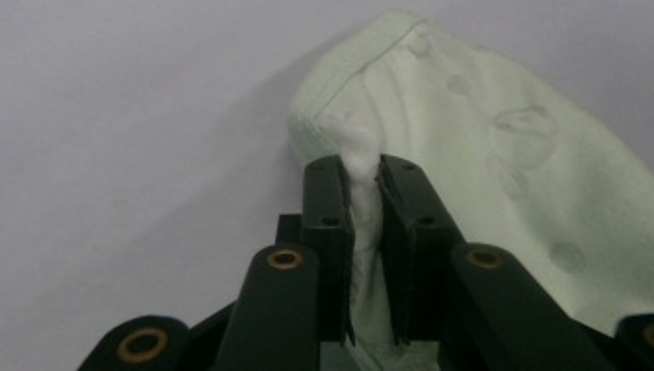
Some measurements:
The camera is separated from the spot at [63, 86] by 5.3 inches.
The distance between the lens and the pale green cloth at [530, 176] is 4.8 inches.
In this image, the depth of the spot at [43, 63] is roughly 5.4 inches.
Out of the spot at [26, 161] and the spot at [385, 358], closest to the camera is the spot at [385, 358].
Seen from the camera, the spot at [455, 237] lies at a depth of 2.8 inches.
The spot at [123, 69] lies at roughly 5.6 inches from the camera.
The estimated depth of the spot at [57, 174] from the camera is 4.9 inches.
A string stretched from the spot at [63, 86] to the spot at [385, 358] would measure 5.1 inches.
